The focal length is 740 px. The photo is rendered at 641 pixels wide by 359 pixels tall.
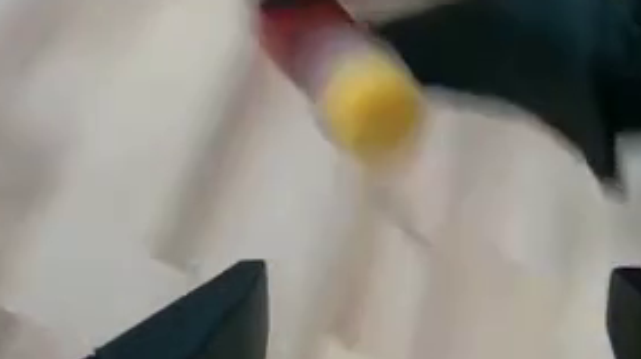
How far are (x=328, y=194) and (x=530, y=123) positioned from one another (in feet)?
0.566

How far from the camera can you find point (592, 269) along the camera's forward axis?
0.444 metres

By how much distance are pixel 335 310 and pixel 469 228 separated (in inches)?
4.09

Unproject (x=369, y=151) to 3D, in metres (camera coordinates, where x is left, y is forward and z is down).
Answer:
(-0.008, 0.124, -0.005)

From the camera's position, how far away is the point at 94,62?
0.333 meters

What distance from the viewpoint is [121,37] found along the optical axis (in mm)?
346

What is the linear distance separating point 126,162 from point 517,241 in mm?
225

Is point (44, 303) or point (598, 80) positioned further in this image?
point (44, 303)

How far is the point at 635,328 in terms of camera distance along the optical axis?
3.78 inches

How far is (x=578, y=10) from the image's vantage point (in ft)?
0.492

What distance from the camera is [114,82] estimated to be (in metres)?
0.334

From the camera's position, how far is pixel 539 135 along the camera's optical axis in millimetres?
471

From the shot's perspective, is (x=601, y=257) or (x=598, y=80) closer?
(x=598, y=80)

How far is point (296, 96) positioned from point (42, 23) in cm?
12.4

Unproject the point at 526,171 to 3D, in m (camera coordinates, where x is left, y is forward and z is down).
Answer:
(-0.128, 0.450, -0.005)

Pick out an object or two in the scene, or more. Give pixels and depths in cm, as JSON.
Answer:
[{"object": "bottle", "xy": [348, 80], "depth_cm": 12.3}]

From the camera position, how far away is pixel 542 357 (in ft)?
1.297

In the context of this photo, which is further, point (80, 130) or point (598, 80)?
point (80, 130)
